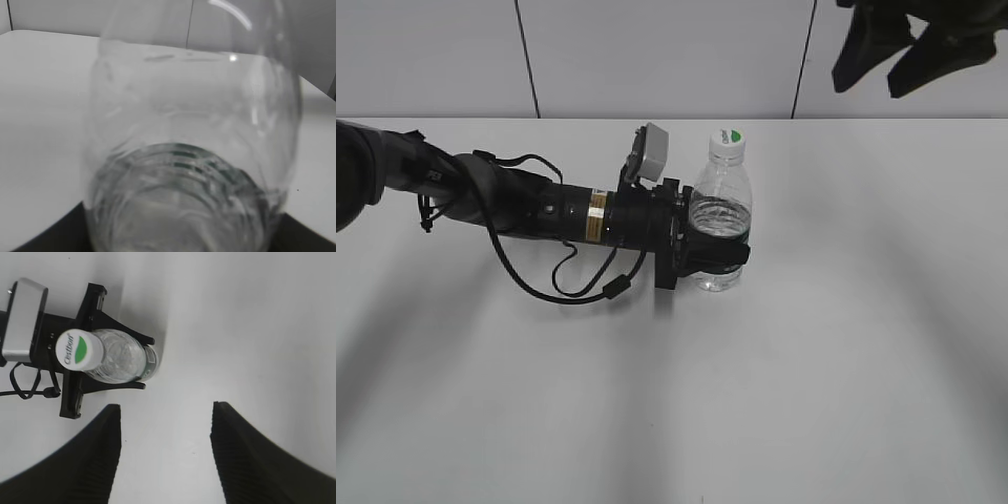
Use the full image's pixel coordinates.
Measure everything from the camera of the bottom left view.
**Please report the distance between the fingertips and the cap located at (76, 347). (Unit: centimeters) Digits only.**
11

